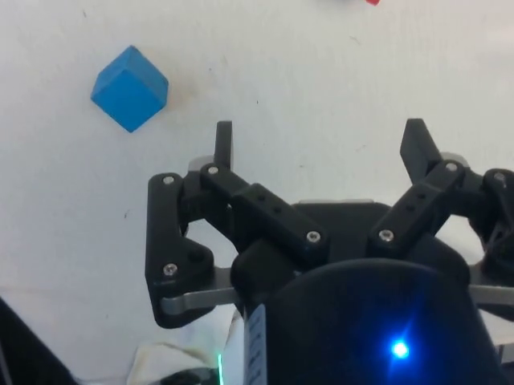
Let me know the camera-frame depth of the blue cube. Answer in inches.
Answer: 17.7 inches
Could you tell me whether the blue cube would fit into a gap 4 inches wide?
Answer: yes
